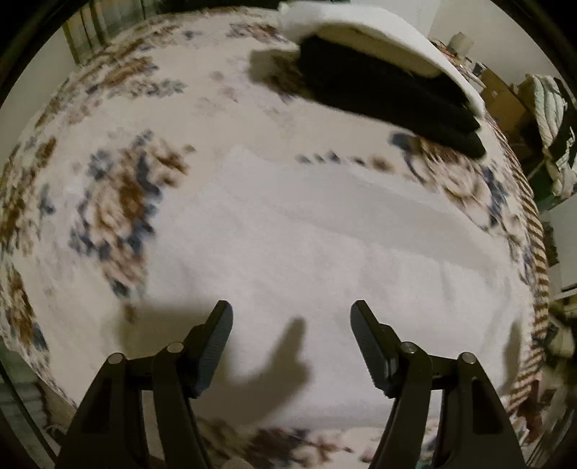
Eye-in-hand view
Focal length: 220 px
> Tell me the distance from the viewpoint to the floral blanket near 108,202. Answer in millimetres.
about 217 mm
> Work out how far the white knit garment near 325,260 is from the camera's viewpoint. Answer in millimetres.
about 211 mm
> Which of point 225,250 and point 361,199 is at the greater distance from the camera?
point 361,199
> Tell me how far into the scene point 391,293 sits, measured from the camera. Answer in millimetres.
about 206 mm
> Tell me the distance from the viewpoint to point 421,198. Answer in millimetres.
about 248 mm
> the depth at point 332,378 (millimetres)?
about 178 mm
